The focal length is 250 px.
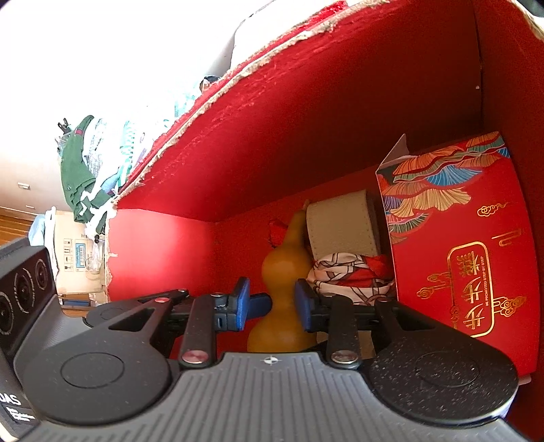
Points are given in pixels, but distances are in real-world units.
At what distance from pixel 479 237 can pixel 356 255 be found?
0.243ft

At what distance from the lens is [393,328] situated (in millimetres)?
65

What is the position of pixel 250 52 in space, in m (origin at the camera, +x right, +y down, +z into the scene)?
(-0.034, -0.256, 0.321)

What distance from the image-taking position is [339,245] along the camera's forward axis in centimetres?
15.5

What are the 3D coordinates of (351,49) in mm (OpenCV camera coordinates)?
(30, -67, 78)

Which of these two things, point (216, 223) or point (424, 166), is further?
point (216, 223)

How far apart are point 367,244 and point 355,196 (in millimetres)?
32

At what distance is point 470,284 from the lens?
9.2 centimetres

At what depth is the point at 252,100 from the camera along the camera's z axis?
0.106 metres

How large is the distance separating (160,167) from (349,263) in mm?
135

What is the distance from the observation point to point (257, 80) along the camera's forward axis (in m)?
0.094

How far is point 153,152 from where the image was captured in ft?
0.470

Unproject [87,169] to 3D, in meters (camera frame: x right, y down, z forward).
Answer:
(-0.415, -0.117, 0.448)

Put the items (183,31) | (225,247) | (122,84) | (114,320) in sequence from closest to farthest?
1. (114,320)
2. (225,247)
3. (183,31)
4. (122,84)

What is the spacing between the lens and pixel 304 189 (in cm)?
21.7

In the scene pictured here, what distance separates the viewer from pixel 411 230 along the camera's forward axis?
0.117 metres

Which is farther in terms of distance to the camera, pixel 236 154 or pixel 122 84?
pixel 122 84

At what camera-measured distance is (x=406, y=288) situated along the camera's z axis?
11.4 centimetres

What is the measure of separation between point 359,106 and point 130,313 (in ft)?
0.441

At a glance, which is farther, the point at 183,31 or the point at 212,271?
the point at 183,31

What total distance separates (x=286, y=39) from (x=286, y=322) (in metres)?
0.147

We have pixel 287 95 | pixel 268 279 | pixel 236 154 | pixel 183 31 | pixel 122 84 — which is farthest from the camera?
pixel 122 84

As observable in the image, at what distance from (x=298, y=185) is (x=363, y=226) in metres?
0.079
